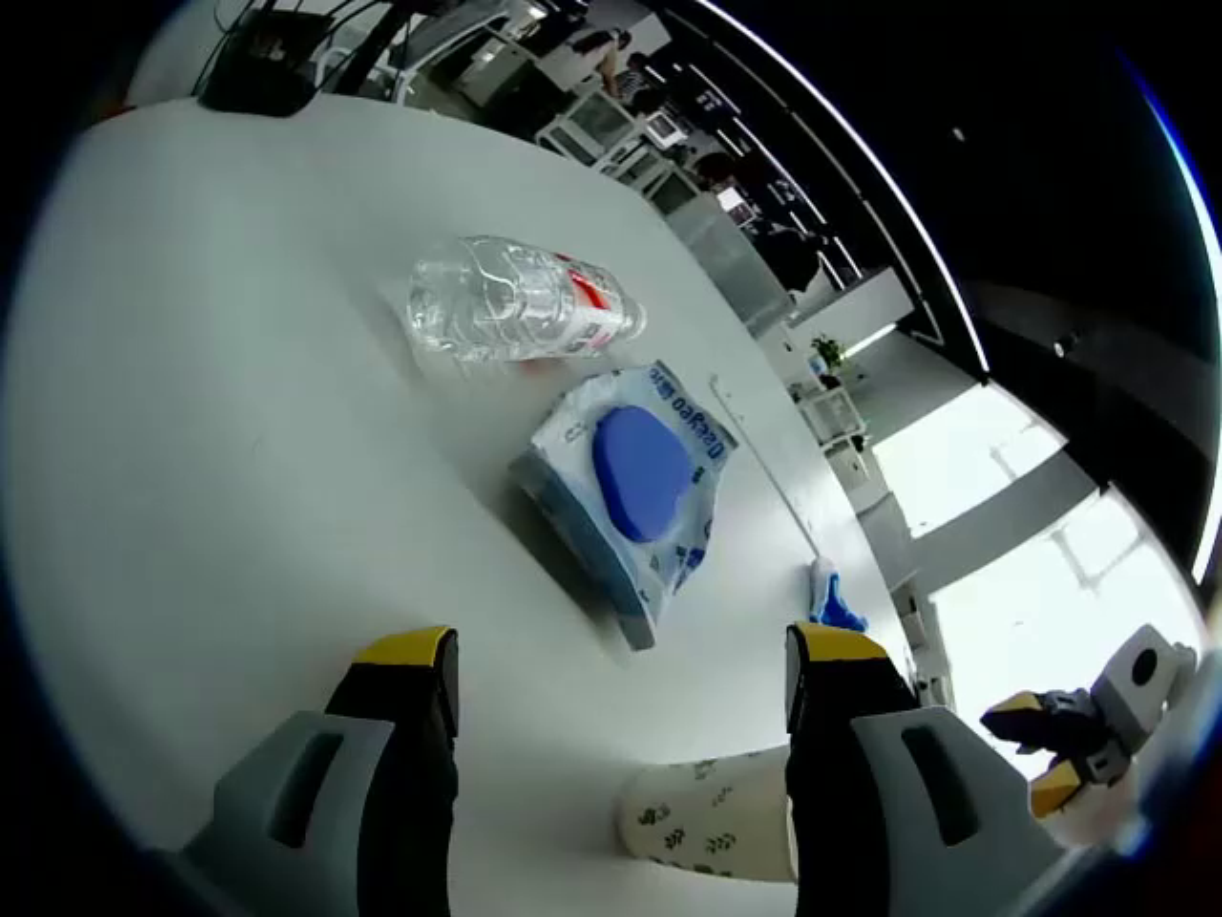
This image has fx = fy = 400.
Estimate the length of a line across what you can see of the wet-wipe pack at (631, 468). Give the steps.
Physical size ≈ 13.0 cm
Edges: (576, 389), (698, 565)
Size in pixels = √((698 − 576)² + (565 − 389)²) = 214 px
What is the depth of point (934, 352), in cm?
421.6
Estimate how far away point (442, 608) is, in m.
0.123
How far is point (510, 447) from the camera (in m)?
0.185
